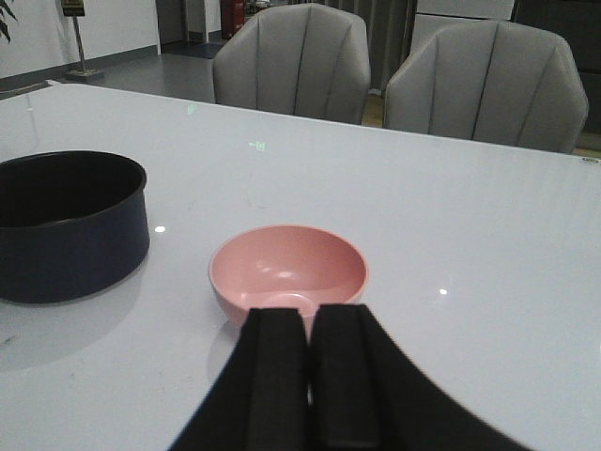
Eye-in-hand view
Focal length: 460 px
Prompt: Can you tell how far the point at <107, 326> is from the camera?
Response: 0.404 m.

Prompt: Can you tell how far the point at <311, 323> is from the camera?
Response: 0.363 m.

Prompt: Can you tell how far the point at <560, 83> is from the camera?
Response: 1.109 m.

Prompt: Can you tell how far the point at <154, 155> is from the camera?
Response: 0.751 m.

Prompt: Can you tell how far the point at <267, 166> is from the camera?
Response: 0.729 m.

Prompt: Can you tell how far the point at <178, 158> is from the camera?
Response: 0.743 m.

